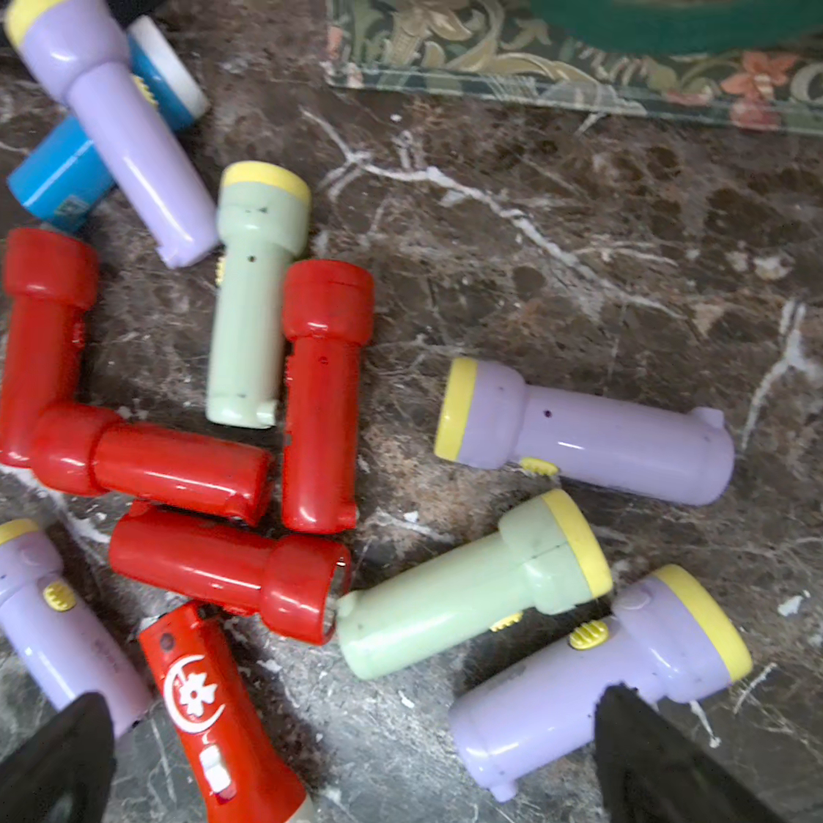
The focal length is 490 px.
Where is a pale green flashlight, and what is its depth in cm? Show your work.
Position in the image: (538, 566)
Edges: (340, 646), (593, 535)
Span in the image = √((593 − 340)² + (646 − 535)²) = 276 px
Physical span ≈ 11.8 cm
Distance = focal length × physical span / span in the image = 490 × 11.8 / 276 = 20.9 cm
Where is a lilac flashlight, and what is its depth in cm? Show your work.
Position in the image: (670, 648)
Edges: (462, 759), (722, 611)
Span in the image = √((722 − 462)² + (759 − 611)²) = 299 px
Physical span ≈ 11.9 cm
Distance = focal length × physical span / span in the image = 490 × 11.9 / 299 = 19.5 cm
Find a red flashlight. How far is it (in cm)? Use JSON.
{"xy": [259, 804], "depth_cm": 22.2}
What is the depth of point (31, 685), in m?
0.292
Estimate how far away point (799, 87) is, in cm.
23.0
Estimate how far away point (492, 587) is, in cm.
21.2
